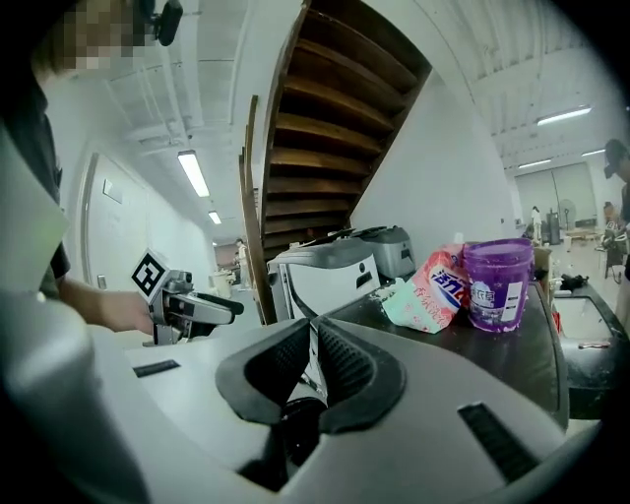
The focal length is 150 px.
> What distance separates pixel (x=424, y=268) from the camera?
12.1 inches
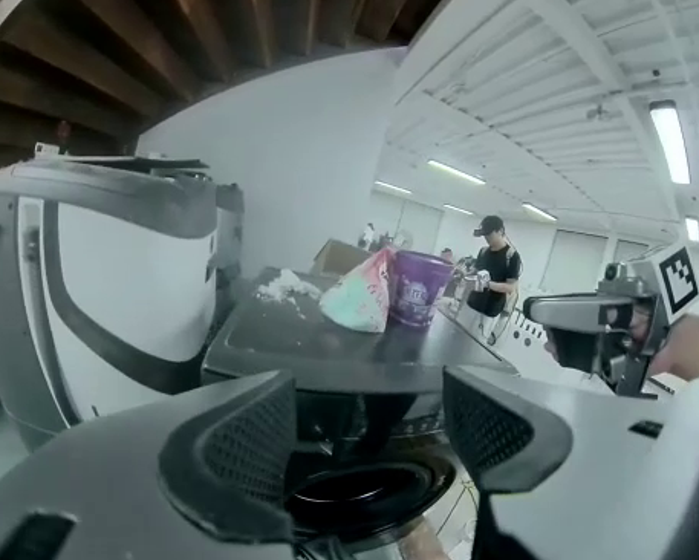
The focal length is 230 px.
> What distance separates pixel (x=352, y=294) from the camera?
17.9 inches
